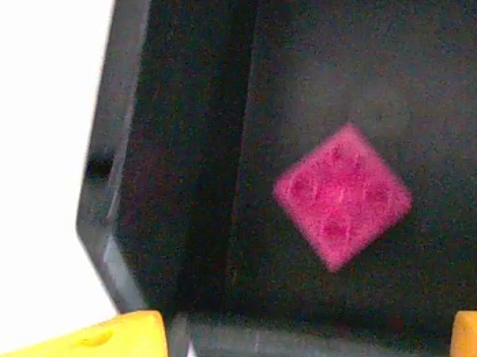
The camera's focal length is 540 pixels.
Question: Please indicate whether the magenta brick at (342, 198) is to the left or right of the robot's gripper in the image.
Answer: right

Question: Does moving the gripper forward 20 cm result in the fingertips passing the magenta brick at (342, 198)? (Y/N)
Answer: Y

